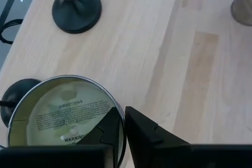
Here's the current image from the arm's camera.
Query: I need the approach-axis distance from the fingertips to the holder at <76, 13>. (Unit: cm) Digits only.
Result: 11.4
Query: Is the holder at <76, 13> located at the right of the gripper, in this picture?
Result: nope
